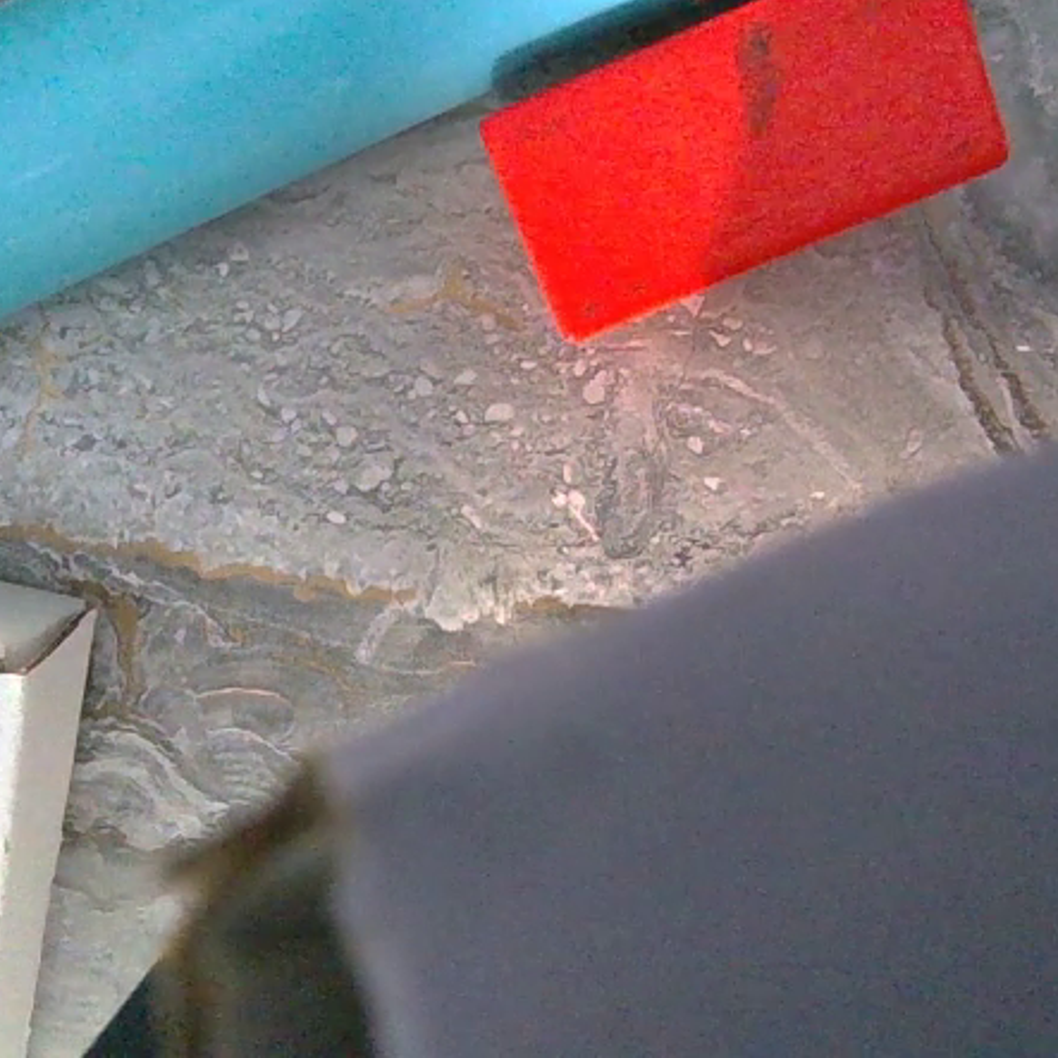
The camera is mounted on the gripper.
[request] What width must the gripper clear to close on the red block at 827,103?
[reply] 2.8 cm
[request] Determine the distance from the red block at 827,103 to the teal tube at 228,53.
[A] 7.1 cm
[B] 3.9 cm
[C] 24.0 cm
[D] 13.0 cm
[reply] [A]
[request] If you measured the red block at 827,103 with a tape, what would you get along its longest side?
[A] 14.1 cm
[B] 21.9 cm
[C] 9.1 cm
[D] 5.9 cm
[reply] [D]
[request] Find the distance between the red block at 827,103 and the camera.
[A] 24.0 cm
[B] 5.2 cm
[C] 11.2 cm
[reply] [C]
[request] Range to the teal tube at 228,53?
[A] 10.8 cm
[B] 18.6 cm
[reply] [A]
